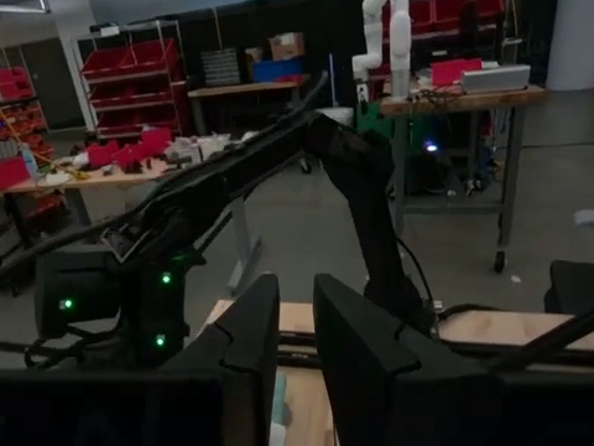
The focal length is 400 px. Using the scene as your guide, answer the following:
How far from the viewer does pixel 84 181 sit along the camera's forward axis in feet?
7.26

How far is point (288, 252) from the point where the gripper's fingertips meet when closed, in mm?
2716

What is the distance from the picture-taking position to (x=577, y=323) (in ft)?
1.86

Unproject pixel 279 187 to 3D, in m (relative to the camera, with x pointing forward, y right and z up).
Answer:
(4.045, -0.191, 0.353)

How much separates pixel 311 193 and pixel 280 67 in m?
1.43

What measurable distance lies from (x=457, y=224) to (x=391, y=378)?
124.36 inches

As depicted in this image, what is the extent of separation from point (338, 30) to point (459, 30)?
1226mm

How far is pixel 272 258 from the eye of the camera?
276.6cm

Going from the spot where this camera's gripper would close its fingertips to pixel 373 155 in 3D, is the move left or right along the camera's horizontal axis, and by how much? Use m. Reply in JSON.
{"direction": "right", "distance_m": 0.087}

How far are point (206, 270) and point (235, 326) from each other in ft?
8.97

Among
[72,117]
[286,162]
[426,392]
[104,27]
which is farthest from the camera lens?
[72,117]

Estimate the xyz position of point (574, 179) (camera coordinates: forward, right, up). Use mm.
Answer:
(3540, 2329, 369)

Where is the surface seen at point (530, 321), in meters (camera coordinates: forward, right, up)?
(0.754, 0.421, -0.179)

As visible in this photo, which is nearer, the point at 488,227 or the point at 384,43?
the point at 384,43

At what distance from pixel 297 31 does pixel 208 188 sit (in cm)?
440.1

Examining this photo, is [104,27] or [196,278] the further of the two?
[104,27]

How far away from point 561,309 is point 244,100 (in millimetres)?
3771

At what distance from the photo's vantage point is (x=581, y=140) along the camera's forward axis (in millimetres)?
4325

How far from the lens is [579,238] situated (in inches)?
104.93

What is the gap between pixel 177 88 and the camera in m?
4.36

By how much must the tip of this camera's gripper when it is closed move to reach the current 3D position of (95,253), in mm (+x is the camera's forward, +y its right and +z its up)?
(230, -179, -7)

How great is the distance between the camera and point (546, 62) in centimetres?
545.9

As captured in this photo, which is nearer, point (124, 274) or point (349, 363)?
point (349, 363)

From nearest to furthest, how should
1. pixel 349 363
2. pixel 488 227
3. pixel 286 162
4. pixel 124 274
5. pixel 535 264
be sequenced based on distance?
1. pixel 349 363
2. pixel 124 274
3. pixel 286 162
4. pixel 535 264
5. pixel 488 227

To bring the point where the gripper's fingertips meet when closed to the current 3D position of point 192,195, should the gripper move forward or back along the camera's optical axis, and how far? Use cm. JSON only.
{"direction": "forward", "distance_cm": 25.5}

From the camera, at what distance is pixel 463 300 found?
7.253 feet

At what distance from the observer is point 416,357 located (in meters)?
0.06
